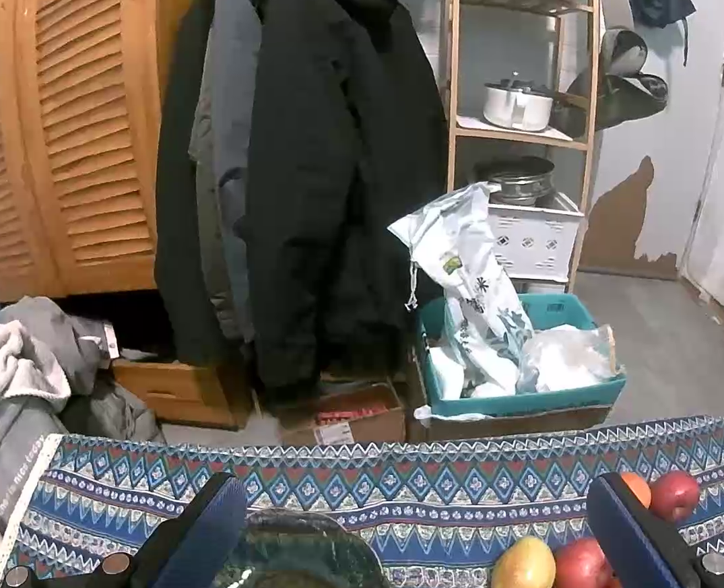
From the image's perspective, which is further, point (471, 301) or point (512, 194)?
point (512, 194)

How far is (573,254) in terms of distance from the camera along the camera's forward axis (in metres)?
0.819

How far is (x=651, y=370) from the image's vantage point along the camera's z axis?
111.9cm

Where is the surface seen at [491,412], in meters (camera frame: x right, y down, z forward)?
(0.206, 0.187, 0.615)

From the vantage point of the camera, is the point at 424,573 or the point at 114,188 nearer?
the point at 424,573

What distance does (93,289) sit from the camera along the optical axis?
2.670 ft

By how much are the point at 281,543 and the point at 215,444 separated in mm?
659

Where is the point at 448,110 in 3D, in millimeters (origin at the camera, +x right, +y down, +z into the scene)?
(158, -369, 754)

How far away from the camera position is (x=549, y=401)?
1.997 ft

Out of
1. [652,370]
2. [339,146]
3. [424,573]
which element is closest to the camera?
[424,573]

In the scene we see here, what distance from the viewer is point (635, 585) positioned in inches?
2.29

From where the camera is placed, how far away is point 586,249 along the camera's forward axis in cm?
164.8

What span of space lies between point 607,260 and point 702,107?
2.929 feet

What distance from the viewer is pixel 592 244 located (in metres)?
1.634

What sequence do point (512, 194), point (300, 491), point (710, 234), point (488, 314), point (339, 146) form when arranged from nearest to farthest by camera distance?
point (300, 491)
point (339, 146)
point (488, 314)
point (512, 194)
point (710, 234)

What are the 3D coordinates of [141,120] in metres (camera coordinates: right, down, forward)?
(-0.395, -0.318, 0.616)

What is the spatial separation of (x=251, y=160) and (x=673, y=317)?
5.495 feet

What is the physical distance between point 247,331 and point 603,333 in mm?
602

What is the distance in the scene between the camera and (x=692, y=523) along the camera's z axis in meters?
0.352

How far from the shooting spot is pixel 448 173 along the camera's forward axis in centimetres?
78.8

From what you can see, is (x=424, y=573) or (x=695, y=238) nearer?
(x=424, y=573)

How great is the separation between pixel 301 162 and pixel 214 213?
0.521ft

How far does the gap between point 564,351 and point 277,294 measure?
0.492 metres
